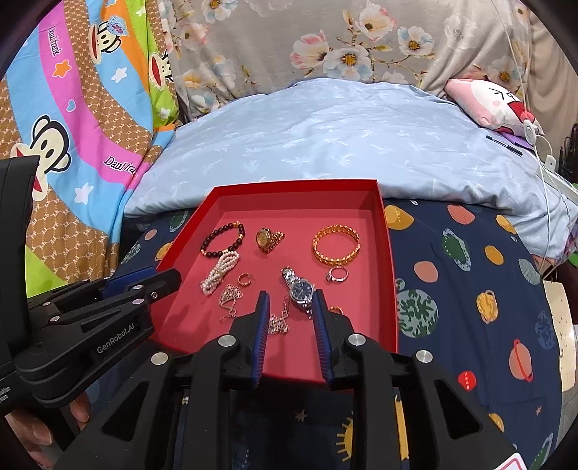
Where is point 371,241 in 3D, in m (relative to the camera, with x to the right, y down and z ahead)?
(0.098, -0.003, 0.257)

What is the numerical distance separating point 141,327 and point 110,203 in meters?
0.46

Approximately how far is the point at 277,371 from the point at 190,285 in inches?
6.00

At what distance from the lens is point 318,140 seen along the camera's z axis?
0.42m

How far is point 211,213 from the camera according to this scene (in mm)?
319

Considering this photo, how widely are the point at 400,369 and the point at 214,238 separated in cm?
29.2

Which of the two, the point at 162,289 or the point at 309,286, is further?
the point at 309,286

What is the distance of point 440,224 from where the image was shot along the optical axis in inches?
9.96

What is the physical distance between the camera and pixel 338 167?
13.00 inches

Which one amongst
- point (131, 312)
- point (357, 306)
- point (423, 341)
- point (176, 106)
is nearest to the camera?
point (131, 312)

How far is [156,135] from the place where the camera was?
2.015 ft

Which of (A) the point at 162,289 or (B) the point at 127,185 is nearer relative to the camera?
(A) the point at 162,289

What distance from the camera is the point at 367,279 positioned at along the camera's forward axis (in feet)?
0.73

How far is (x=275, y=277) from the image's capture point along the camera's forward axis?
0.804 ft

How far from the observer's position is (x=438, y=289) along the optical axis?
19.3 cm

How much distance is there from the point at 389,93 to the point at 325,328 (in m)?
0.95

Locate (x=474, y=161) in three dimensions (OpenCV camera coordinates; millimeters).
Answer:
(366, -162, 310)

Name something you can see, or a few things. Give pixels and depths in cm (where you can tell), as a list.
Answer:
- small gold watch (267, 236): 26.0 cm
- ring (338, 273)
- gold bangle (336, 244)
- pearl strand (220, 271)
- red tray (391, 274): 16.7 cm
- dark bead bracelet (223, 239)
